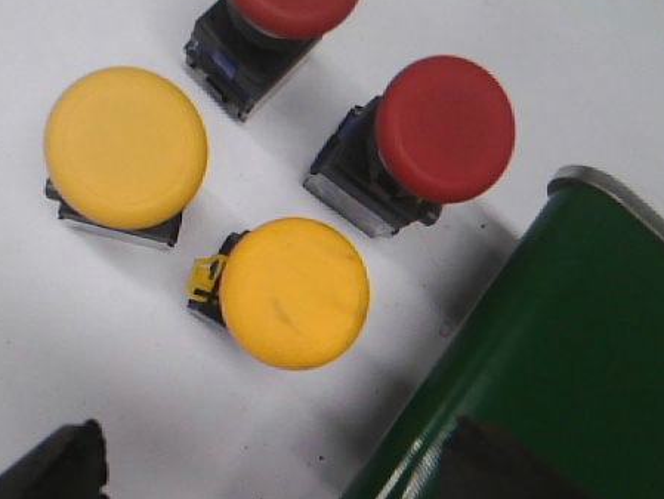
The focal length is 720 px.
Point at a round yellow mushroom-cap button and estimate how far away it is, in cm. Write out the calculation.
Position in the image: (124, 134)
Edge pixels: (45, 148), (207, 148)
Size in the image = 207 - 45 = 162 px
Actual size ~ 3.8 cm
Depth = focal length * actual size / size in the image = 720 * 3.8 / 162 = 16.9 cm
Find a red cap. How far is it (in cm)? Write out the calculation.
Position in the image: (444, 129)
Edge pixels: (394, 78), (496, 180)
Size in the image = sqrt((496 - 394)**2 + (180 - 78)**2) = 144 px
Actual size ~ 3.8 cm
Depth = focal length * actual size / size in the image = 720 * 3.8 / 144 = 19.0 cm
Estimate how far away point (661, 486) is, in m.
0.203
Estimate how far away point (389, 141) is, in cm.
18.6
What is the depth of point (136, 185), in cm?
17.1
